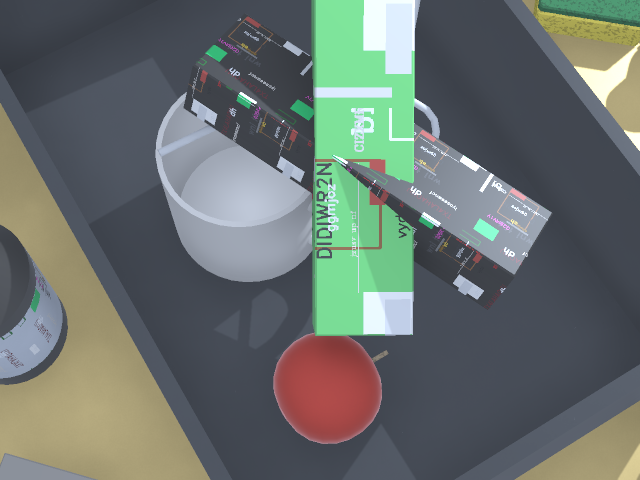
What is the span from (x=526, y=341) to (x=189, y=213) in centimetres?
20.9

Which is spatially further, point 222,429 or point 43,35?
point 43,35

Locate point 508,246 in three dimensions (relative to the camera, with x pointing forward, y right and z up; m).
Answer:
(0.529, 0.090, -0.003)

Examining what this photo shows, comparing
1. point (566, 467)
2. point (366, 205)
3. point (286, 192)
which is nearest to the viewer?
point (366, 205)

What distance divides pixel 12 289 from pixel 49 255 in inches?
4.41

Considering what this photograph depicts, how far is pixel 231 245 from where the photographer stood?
59.0 centimetres

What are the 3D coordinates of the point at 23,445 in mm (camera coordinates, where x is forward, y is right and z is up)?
(612, -165, -114)

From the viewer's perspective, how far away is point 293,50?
55.8 centimetres

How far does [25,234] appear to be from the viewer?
0.66 m

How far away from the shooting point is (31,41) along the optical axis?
679mm

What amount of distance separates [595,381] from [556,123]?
0.15 m

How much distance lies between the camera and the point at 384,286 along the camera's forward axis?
1.764 ft

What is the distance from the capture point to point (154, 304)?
2.096 feet

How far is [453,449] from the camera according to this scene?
1.998 feet

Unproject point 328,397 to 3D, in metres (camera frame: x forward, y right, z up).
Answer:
(0.561, 0.004, -0.080)

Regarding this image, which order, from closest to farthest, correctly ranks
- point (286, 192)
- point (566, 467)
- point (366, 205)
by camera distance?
point (366, 205)
point (566, 467)
point (286, 192)

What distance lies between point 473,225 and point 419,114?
6.71 inches

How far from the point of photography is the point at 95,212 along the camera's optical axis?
66.0 centimetres

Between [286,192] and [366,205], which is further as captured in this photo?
[286,192]

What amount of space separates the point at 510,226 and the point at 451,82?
183mm

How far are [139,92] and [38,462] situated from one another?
23.4 centimetres

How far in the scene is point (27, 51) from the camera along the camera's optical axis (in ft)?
2.25

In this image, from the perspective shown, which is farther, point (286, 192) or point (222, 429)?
point (286, 192)
